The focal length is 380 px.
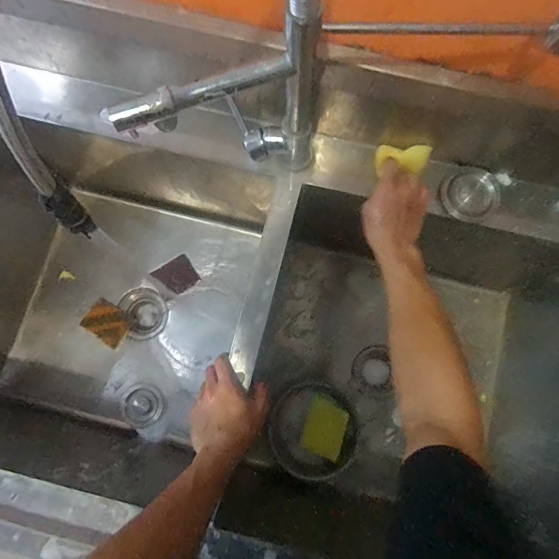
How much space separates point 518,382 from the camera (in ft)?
2.454

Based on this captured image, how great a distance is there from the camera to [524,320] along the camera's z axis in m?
0.776

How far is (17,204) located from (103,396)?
0.415 m

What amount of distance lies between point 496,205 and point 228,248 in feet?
1.767

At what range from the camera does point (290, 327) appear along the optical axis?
84.3 cm

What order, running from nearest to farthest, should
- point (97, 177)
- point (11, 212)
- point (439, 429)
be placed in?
point (439, 429), point (11, 212), point (97, 177)

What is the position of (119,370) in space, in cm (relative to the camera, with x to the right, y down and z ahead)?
(-34.3, 19.5, 81.9)

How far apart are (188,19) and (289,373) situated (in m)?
0.637

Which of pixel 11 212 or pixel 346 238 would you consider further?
pixel 346 238

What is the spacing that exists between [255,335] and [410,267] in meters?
0.232

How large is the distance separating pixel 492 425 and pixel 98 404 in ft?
2.673

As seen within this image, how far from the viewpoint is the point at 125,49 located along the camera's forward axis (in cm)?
63.0

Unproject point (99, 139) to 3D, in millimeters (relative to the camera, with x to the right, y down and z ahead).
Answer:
(-413, -321, 878)

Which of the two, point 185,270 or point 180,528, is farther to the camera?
point 185,270

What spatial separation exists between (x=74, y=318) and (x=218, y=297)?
31.9 cm

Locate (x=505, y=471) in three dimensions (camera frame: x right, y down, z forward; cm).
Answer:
(42.5, 36.1, 71.7)

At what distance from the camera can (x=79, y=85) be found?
60.2 cm

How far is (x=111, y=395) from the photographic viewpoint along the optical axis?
800 millimetres

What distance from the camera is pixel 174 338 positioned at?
0.847 metres

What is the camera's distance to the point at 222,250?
875 mm

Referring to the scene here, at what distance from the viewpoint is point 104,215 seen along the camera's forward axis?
0.864m

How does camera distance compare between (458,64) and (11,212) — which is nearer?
(458,64)

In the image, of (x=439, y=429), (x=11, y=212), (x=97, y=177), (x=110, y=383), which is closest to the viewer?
(x=439, y=429)
